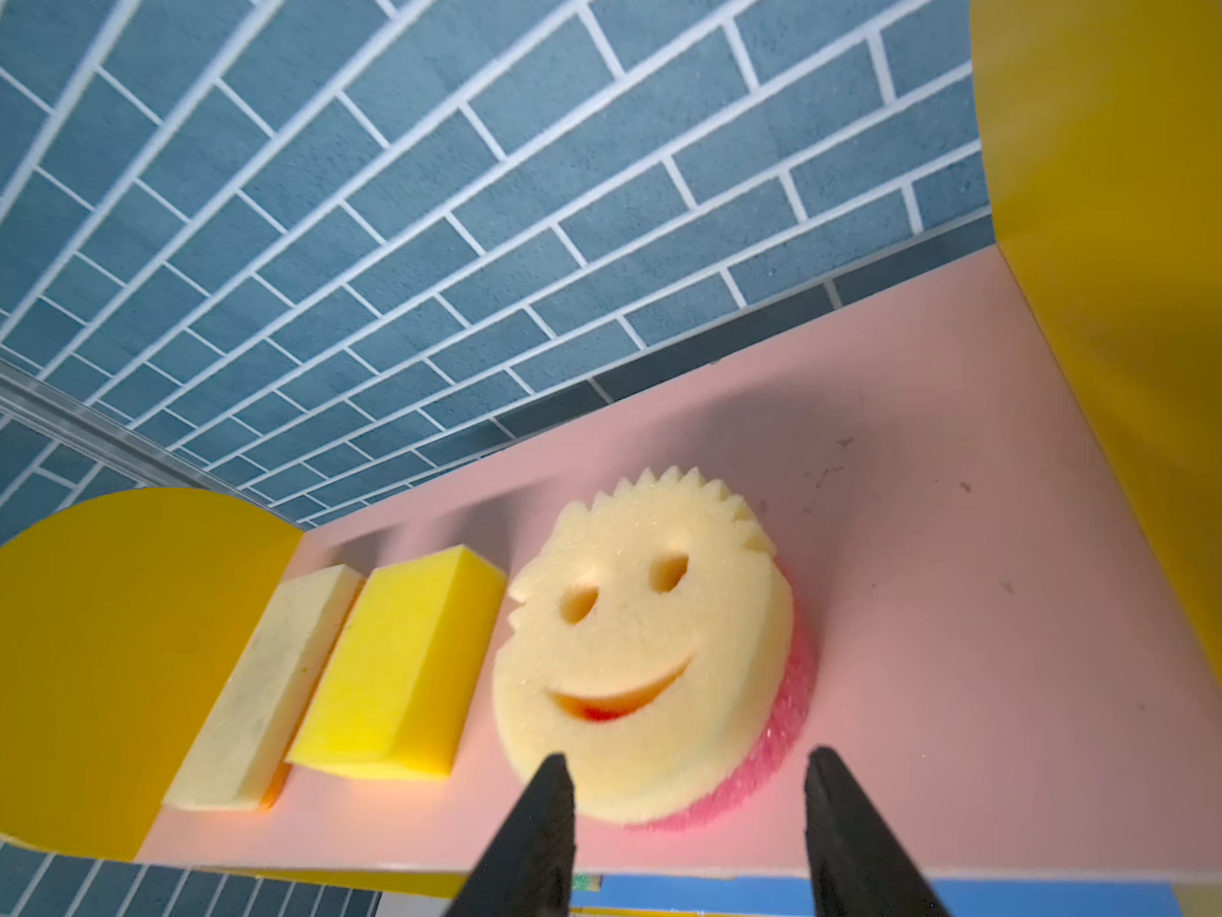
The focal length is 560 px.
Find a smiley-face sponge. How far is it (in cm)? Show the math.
Position in the image: (647, 643)
Endpoints: (495, 717), (793, 597)
Size in the image = sqrt((793 - 495)^2 + (717 - 597)^2) = 321 px
Real size ≈ 9.9 cm
Distance = focal length * real size / size in the image = 560 * 9.9 / 321 = 17.3 cm
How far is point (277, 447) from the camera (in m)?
0.641
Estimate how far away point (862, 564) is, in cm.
18.5
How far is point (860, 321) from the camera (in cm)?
24.6
